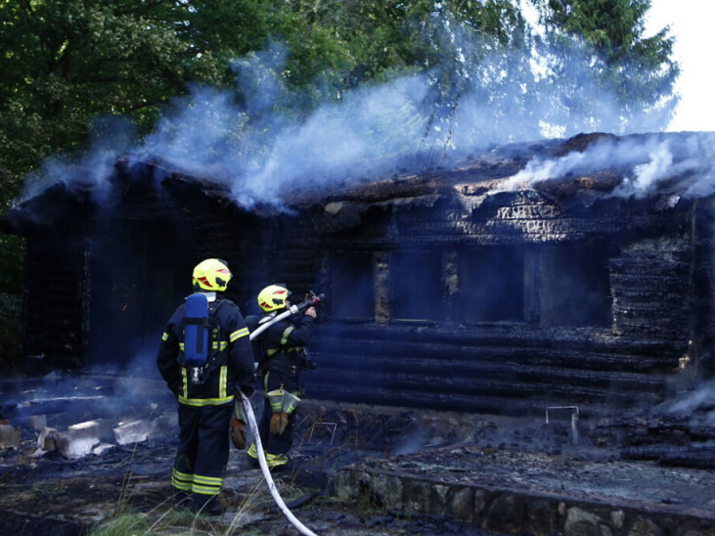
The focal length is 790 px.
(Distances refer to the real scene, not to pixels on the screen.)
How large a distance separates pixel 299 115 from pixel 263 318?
12.7m

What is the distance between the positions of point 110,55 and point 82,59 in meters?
0.92

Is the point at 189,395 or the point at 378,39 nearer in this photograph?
the point at 189,395

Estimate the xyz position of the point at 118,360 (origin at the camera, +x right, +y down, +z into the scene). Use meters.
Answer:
(-4.40, 1.71, 14.67)

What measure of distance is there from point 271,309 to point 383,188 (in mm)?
3571

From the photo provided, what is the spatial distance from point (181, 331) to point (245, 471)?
241cm

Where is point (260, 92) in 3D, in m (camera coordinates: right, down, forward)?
(-2.41, -4.36, 19.72)

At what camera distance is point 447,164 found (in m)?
13.0

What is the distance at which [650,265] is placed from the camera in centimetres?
885

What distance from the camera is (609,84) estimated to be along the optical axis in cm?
3073

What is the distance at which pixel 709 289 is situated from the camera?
8.80 metres

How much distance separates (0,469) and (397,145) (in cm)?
1611

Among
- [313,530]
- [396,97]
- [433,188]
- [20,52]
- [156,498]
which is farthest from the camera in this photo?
[396,97]

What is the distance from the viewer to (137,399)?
12918mm

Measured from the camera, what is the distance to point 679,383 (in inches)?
342

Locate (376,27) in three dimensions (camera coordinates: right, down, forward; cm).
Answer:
(68, -871, 2873)

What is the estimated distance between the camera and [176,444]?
1072cm

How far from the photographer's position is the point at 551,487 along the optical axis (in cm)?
630

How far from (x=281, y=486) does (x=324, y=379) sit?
424 cm

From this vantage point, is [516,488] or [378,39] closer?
[516,488]

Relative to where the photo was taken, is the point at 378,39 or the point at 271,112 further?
the point at 378,39

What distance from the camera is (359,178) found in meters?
12.7

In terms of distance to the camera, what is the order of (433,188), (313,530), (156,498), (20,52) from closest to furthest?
(313,530)
(156,498)
(433,188)
(20,52)
